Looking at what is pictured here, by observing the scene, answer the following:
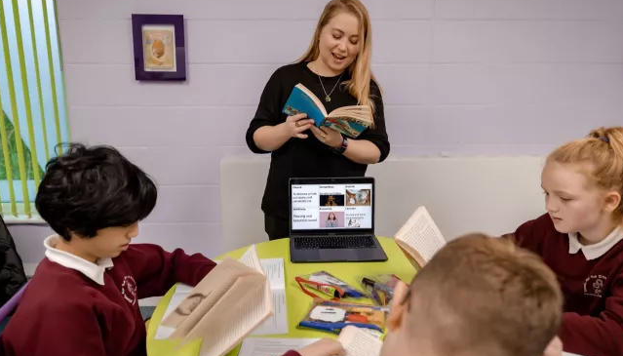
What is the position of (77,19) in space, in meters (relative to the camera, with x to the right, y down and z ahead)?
(-1.17, -0.79, 2.48)

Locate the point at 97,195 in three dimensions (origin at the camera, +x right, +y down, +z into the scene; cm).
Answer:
(-48, 4, 111)

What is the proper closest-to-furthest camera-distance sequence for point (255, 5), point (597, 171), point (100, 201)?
point (100, 201), point (597, 171), point (255, 5)

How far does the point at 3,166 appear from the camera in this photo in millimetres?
2714

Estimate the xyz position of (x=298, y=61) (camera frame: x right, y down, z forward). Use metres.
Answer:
(-0.05, -0.49, 2.09)

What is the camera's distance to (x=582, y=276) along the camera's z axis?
140 centimetres

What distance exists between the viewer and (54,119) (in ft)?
8.67

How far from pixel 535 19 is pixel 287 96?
4.91 ft

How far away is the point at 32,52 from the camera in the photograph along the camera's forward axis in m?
2.54

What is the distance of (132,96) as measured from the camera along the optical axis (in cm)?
260

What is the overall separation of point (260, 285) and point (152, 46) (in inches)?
69.5

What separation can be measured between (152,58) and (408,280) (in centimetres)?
174

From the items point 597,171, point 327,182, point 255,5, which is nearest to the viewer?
point 597,171

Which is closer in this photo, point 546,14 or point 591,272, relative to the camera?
point 591,272

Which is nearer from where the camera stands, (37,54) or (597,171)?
(597,171)

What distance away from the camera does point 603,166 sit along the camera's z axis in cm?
130

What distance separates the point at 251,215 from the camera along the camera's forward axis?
265 centimetres

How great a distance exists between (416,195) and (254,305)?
5.65ft

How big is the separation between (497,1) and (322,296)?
6.33 feet

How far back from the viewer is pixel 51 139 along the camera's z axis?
266 cm

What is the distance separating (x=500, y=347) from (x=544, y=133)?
2414 mm

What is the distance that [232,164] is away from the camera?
2602 millimetres

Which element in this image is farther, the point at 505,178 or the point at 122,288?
the point at 505,178
